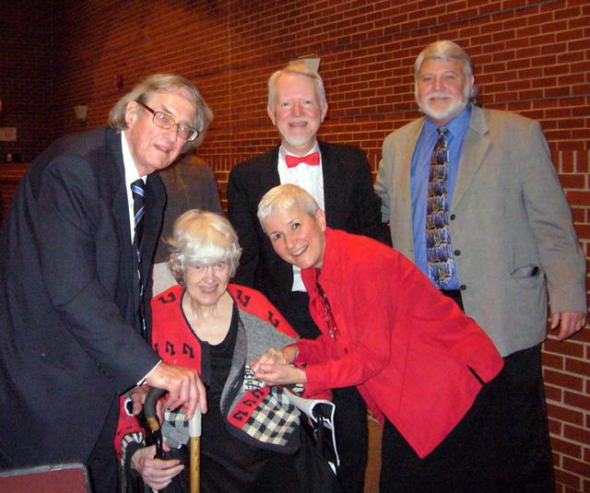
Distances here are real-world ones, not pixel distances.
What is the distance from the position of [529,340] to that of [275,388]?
1055mm

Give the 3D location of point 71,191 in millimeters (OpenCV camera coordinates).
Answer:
(-570, -141, 1535)

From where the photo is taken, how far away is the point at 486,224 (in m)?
2.38

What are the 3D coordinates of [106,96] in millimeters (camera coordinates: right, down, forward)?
(-2677, -2133, 8547)

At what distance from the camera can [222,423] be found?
2.10 metres

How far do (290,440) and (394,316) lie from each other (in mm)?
583

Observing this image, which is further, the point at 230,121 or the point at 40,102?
the point at 40,102

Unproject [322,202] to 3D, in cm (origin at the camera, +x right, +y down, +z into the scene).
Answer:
(12, -19, 258)

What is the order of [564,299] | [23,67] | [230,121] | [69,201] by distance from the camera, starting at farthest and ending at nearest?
[23,67], [230,121], [564,299], [69,201]

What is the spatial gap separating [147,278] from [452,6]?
3.09 metres

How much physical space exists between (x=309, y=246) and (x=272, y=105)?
2.63 ft

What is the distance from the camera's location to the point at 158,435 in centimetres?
176

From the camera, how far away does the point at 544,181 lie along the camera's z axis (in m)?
2.34

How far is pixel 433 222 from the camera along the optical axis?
2.50 meters

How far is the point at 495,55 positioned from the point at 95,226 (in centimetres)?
303

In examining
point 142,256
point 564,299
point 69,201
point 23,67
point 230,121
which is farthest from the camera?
point 23,67

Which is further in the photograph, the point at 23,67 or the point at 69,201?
the point at 23,67

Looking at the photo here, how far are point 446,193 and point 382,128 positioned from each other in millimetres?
2195

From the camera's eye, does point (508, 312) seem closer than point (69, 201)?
No

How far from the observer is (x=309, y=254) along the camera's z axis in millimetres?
2076

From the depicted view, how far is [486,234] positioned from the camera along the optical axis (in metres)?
2.38

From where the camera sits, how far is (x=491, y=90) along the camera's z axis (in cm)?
381

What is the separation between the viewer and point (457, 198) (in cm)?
242
